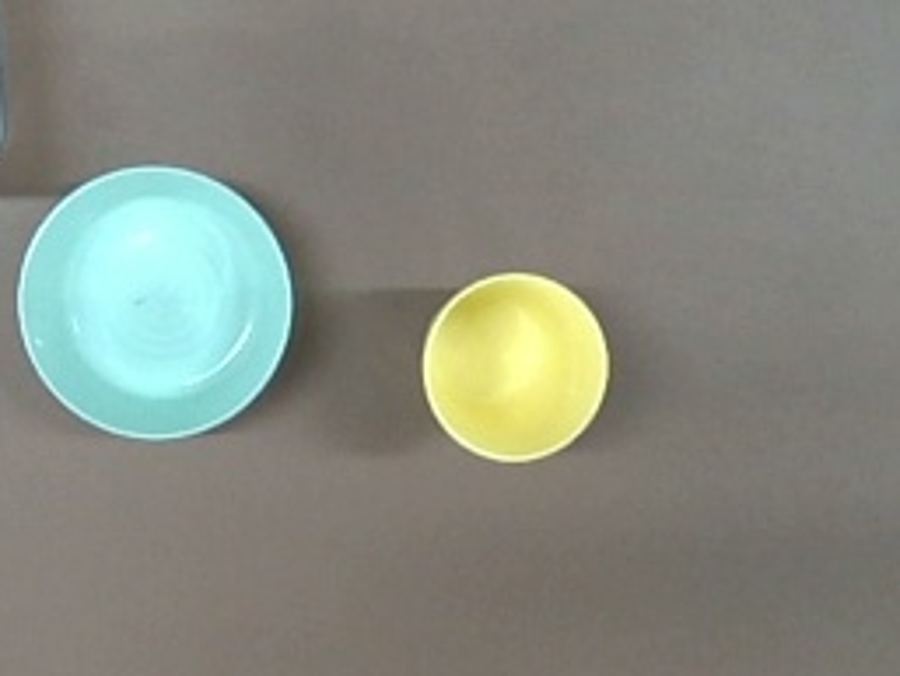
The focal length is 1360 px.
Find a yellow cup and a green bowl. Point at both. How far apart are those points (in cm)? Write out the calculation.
Yellow cup: pixel (516, 366), depth: about 61.6 cm
Green bowl: pixel (159, 285), depth: about 63.5 cm
Gap in the image plane: about 16.8 cm
Depth gap = 63.5 - 61.6 = 1.9 cm
Straight-line distance = sqrt(gap in the image plane^2 + depth gap^2) = sqrt(16.8^2 + 1.9^2) = 16.9 cm
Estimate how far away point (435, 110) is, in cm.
62.6
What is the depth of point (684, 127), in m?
0.63
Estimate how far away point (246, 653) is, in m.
0.66
